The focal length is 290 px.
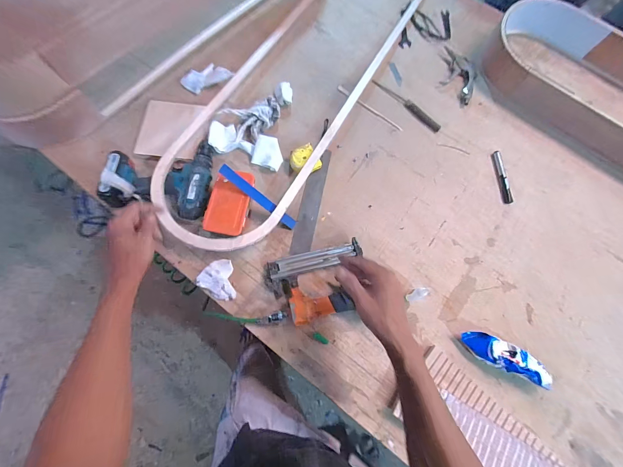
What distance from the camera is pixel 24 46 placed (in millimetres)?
497

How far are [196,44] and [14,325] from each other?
1403 millimetres

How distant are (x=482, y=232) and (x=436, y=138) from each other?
269 mm

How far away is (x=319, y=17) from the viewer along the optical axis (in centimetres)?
84.8

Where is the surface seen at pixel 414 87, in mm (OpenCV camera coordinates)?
(284, -405, 816)

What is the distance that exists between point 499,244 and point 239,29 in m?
0.880

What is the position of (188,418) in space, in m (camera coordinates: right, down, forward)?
(-0.509, 0.766, 1.222)

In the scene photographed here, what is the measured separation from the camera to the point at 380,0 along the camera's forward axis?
2.836 feet

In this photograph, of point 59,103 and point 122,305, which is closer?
point 122,305

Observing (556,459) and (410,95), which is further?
(410,95)

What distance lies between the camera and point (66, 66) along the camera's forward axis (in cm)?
56.5

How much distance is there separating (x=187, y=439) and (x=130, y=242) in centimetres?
114.9

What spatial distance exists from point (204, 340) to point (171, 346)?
0.135 metres

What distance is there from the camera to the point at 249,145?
703 mm

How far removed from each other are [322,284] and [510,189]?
1.716 feet

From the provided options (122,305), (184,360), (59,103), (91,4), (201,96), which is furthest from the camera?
(184,360)

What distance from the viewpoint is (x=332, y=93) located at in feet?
2.591

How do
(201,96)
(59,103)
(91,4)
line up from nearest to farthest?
(91,4)
(59,103)
(201,96)

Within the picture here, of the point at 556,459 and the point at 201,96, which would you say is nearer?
the point at 556,459

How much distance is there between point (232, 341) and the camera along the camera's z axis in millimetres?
1318

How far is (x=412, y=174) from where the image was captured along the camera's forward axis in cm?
73.9

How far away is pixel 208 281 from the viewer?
0.601 meters

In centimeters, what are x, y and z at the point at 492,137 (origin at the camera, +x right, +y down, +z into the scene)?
(47.2, -25.1, 77.4)
